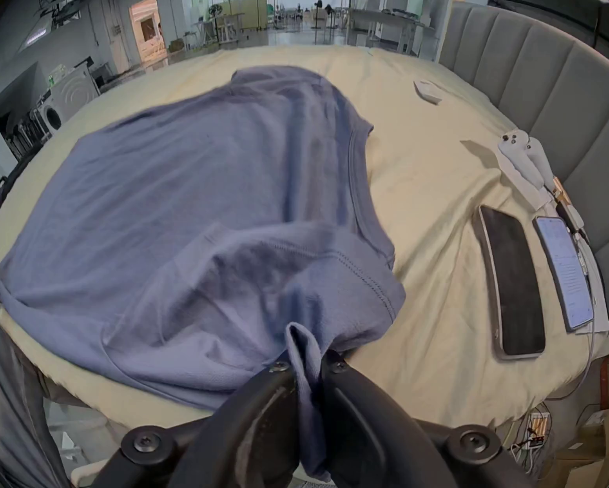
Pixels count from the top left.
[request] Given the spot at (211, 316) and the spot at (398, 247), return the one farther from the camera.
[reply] the spot at (398, 247)
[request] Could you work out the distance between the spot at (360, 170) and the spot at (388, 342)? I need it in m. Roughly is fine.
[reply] 0.17 meters
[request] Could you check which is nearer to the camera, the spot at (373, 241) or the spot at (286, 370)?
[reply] the spot at (286, 370)
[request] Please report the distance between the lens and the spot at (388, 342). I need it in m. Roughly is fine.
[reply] 0.15 meters
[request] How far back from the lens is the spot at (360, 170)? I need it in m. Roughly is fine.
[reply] 0.23 meters
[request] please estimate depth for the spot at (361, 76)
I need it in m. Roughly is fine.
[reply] 0.44 meters
